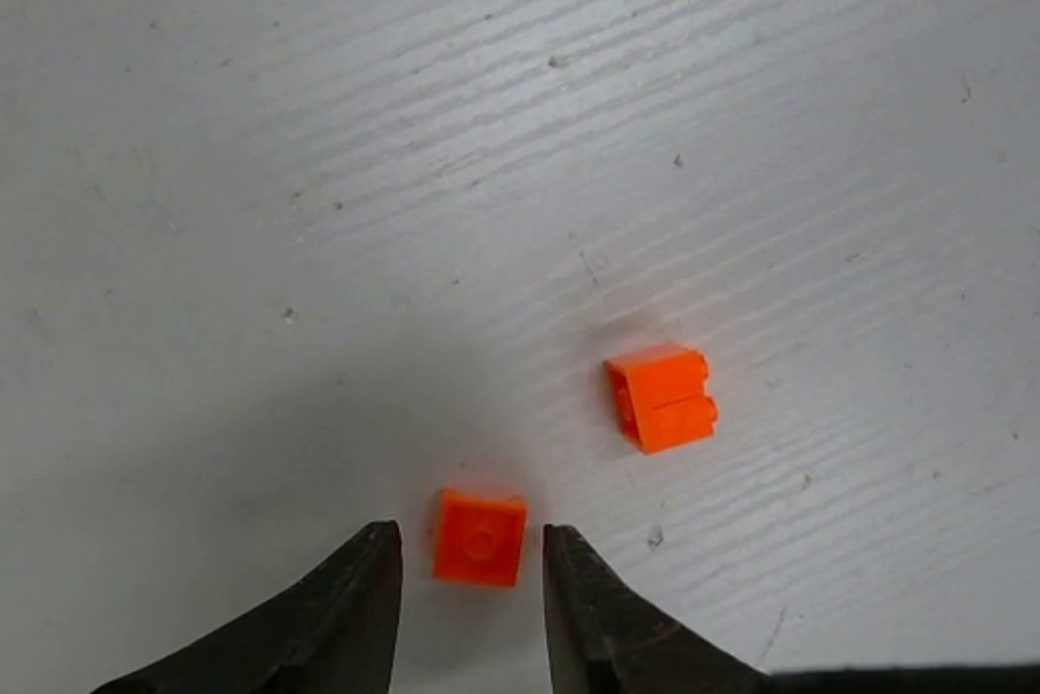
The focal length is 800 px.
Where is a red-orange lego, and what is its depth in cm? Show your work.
Position in the image: (480, 535)
Edges: (432, 533), (522, 544)
Apparent size = √((522 − 432)² + (544 − 533)²) = 91 px
Actual size ≈ 1.7 cm
Depth = focal length × actual size ÷ apparent size = 800 × 1.7 ÷ 91 = 14.9 cm
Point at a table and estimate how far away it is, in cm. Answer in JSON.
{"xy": [144, 197], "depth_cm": 13.9}
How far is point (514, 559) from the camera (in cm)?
15.2
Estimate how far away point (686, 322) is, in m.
0.15
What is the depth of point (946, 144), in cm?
14.6
